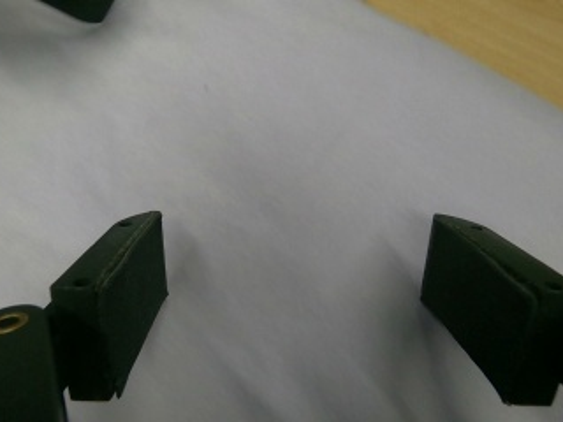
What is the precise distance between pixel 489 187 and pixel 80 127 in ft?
0.472

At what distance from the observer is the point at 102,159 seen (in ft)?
0.407

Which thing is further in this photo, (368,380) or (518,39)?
(518,39)

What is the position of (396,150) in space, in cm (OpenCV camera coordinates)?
(4.1, -2.2, 13.9)

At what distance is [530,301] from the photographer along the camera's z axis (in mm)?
67

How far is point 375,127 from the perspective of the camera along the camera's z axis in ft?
0.466

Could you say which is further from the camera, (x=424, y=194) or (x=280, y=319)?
(x=424, y=194)

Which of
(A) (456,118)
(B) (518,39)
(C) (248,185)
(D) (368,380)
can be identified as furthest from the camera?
(B) (518,39)

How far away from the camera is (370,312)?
0.111 meters

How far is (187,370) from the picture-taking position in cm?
9.8

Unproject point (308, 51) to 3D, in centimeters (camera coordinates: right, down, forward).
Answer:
(1.1, -6.5, 15.6)

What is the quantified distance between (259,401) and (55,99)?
0.123m

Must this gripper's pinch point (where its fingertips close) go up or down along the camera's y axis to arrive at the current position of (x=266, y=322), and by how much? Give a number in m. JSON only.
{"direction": "down", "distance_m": 0.022}

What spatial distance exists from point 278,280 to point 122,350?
51mm

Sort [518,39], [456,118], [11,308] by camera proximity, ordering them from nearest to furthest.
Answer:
[11,308] < [456,118] < [518,39]

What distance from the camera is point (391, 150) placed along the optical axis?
138 mm

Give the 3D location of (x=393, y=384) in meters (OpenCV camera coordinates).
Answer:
(0.029, 0.046, 0.103)

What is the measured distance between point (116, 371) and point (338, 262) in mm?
69

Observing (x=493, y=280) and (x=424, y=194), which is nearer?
(x=493, y=280)

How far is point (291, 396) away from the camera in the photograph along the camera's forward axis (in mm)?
98

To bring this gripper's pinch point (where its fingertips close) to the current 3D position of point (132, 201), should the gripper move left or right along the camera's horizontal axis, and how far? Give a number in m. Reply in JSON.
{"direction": "left", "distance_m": 0.050}

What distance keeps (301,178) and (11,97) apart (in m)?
0.108

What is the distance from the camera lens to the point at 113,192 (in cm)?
11.9

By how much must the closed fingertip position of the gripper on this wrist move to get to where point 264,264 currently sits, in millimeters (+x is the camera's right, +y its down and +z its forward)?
(-8, 7, 1)

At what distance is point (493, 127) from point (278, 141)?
0.274 feet

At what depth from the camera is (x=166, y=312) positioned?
9.7 cm

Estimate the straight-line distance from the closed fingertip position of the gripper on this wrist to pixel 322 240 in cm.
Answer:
1.2
